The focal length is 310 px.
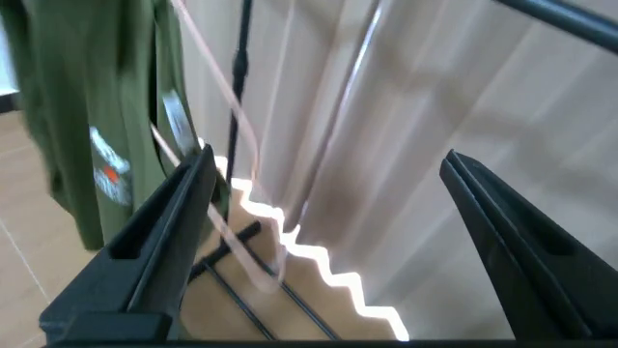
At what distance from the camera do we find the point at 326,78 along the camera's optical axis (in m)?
0.789

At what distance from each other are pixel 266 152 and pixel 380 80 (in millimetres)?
535

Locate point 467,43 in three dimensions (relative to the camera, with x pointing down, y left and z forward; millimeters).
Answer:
(-236, -294, 567)

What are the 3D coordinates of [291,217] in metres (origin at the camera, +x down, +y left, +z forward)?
(0.175, 0.058, 1.243)

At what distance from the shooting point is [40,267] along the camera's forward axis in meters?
1.062

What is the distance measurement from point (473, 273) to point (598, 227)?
0.320m

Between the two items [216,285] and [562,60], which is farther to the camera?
[216,285]

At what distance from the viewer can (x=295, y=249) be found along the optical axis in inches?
48.26

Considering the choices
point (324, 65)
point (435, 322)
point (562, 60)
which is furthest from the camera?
point (435, 322)

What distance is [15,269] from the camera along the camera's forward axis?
1047 mm

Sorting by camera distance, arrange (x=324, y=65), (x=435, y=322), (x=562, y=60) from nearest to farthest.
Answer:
(x=562, y=60)
(x=324, y=65)
(x=435, y=322)

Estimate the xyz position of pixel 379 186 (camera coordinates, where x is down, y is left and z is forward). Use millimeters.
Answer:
(36, -206, 890)

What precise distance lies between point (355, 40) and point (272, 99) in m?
0.341

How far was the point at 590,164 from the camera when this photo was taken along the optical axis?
56.2cm

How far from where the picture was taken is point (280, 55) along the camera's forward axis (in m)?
0.837

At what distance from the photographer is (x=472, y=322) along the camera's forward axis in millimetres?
974

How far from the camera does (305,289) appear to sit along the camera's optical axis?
114.1 cm

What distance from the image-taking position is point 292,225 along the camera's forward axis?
1.263 meters

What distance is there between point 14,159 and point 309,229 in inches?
48.80

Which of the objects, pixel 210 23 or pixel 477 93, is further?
pixel 210 23

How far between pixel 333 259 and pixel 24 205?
1195mm

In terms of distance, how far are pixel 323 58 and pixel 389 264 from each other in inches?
27.70

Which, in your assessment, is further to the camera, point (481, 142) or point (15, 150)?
point (15, 150)
